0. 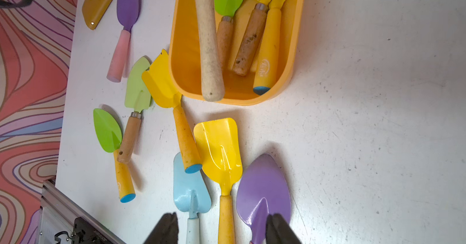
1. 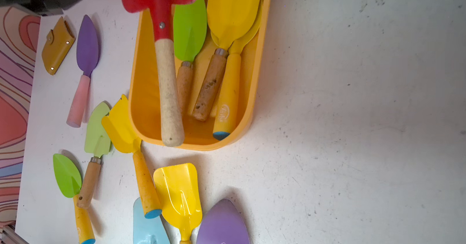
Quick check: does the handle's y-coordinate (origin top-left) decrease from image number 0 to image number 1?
no

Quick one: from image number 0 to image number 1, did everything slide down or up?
down

